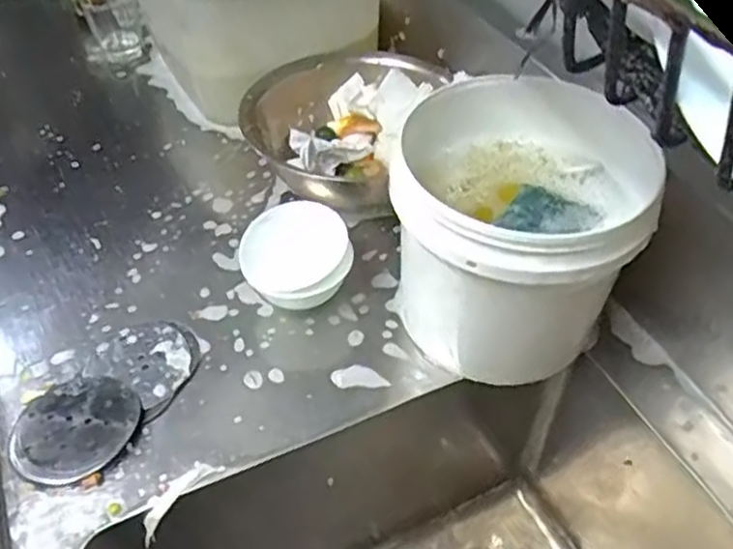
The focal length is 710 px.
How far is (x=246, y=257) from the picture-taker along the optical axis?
728mm

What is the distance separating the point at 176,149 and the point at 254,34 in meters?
0.186

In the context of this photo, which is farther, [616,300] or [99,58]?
[99,58]

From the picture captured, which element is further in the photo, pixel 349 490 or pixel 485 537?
pixel 485 537

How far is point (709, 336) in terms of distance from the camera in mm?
670

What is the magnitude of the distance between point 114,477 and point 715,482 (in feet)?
1.702

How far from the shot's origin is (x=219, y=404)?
65.2cm

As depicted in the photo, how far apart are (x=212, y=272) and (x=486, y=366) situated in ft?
1.052

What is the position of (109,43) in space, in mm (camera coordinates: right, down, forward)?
(-395, -355, 1093)

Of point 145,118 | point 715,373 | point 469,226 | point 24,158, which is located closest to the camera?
point 469,226

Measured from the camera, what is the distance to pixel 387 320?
0.718m

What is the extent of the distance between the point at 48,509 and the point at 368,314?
336 millimetres

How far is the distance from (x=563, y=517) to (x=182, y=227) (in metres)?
0.581

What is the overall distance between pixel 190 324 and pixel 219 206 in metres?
0.188

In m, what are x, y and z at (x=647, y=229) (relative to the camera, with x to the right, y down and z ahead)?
(0.216, -0.035, 0.545)

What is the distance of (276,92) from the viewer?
895 mm

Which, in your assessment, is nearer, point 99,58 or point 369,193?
point 369,193

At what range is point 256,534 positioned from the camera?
2.270ft

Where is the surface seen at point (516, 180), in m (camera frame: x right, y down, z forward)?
(0.143, -0.090, 0.675)

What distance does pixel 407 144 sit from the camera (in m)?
0.626

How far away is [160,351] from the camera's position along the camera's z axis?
69.5 centimetres

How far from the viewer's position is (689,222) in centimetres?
64.3

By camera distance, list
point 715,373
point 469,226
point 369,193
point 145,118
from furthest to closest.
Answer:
point 145,118
point 369,193
point 715,373
point 469,226
